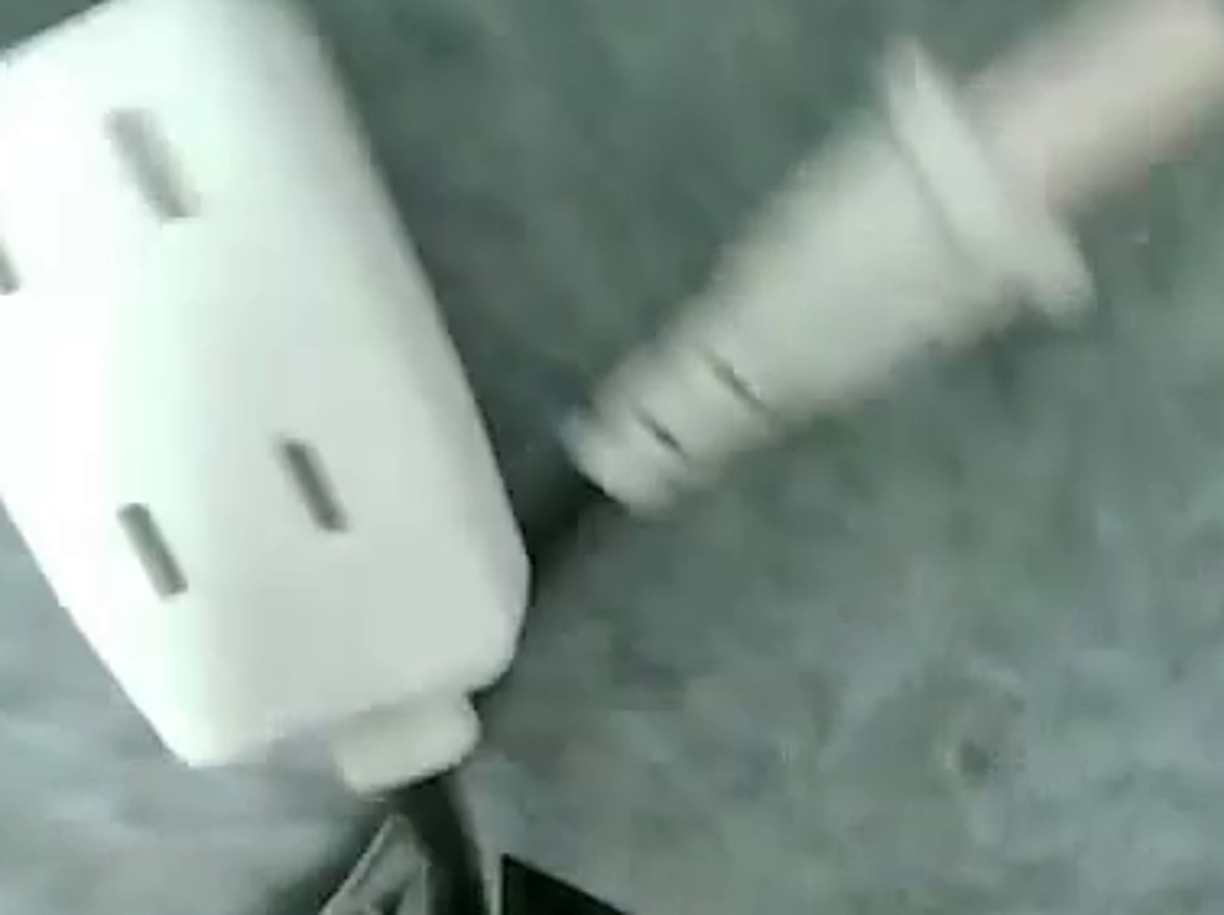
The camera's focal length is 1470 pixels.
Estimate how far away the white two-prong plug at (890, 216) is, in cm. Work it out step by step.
Actual span ≈ 1.7 cm
Edge pixels: (818, 153), (1009, 319)
Span in pixels = sqrt((1009 - 818)^2 + (319 - 153)^2) = 253 px
Distance = focal length * actual span / span in pixels = 1470 * 1.7 / 253 = 9.9 cm
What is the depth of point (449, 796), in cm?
11.8
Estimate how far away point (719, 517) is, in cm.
10.7
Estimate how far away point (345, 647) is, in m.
0.100
